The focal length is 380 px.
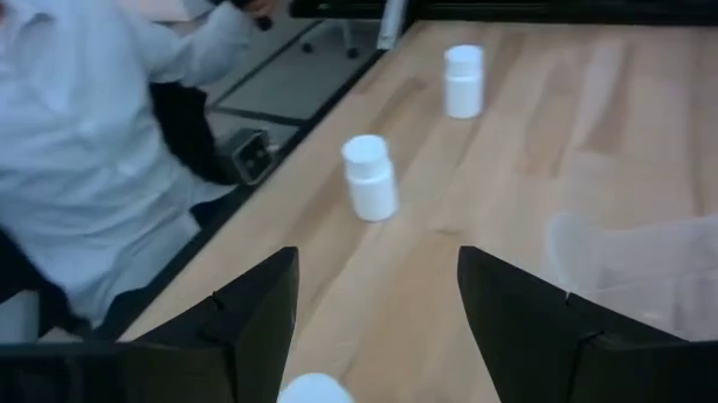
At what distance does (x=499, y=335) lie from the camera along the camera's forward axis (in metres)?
0.085

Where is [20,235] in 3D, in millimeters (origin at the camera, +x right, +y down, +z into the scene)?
(-617, 62, 677)

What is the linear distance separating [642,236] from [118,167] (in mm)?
780

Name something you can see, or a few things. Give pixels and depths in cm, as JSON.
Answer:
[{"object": "basket", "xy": [651, 272], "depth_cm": 27.2}]

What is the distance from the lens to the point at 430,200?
35.9 centimetres

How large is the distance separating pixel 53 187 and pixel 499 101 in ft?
2.350

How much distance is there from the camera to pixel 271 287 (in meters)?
0.078

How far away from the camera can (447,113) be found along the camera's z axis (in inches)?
17.71

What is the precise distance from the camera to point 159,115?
0.841 m

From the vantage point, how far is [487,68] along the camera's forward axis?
0.507 m

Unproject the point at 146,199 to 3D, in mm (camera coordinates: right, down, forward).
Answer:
(-422, -5, 749)

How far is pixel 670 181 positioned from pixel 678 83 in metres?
0.163

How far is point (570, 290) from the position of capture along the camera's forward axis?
0.274 m

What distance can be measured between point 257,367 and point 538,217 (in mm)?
305

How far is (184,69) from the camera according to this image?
832 mm

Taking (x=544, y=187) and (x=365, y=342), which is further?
(x=544, y=187)

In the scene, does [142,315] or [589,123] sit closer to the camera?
[142,315]

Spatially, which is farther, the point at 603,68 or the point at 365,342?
the point at 603,68
